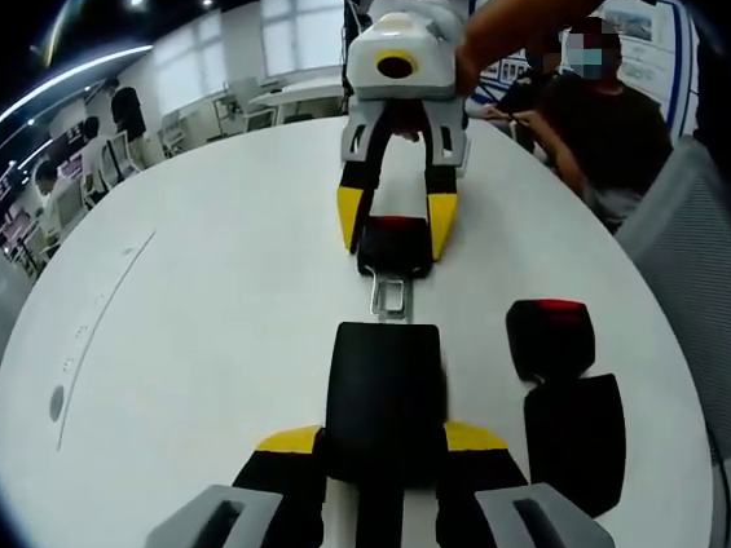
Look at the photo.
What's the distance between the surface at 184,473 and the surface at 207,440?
Around 29 millimetres, point to point.
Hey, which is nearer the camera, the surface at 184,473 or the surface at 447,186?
The closer one is the surface at 184,473.
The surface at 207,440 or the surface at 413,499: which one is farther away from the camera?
The surface at 207,440 sits farther back.
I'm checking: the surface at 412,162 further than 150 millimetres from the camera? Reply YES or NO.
YES
